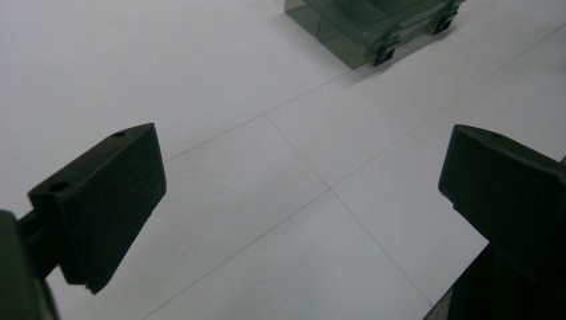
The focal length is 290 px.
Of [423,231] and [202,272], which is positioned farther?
[423,231]

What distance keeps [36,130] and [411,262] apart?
0.31 metres

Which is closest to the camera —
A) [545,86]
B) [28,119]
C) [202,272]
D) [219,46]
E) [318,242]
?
[202,272]

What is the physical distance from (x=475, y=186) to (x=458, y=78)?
31.1cm

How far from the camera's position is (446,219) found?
0.23 metres

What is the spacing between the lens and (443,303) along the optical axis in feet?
0.65

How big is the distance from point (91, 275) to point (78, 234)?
0.01 m

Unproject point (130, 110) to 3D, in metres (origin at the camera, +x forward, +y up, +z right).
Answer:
(0.252, 0.043, -0.133)

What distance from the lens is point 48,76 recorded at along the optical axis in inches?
10.26

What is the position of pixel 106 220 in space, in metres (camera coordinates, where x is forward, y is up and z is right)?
(0.067, -0.014, -0.041)

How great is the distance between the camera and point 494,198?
2.86 inches

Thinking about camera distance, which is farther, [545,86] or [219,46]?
[545,86]

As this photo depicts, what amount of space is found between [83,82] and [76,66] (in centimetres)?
2.4

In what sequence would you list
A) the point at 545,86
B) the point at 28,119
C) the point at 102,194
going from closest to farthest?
1. the point at 102,194
2. the point at 28,119
3. the point at 545,86

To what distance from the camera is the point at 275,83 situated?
292mm

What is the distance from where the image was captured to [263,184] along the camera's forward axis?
230 millimetres

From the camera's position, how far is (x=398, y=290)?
199 mm

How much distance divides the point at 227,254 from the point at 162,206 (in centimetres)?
6.0

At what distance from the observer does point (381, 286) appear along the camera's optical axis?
19.9cm

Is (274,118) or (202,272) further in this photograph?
(274,118)

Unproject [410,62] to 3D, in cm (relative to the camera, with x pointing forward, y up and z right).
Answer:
(33.6, 11.4, 15.1)

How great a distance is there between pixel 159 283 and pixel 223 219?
0.187 feet

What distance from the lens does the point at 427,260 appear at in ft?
0.70
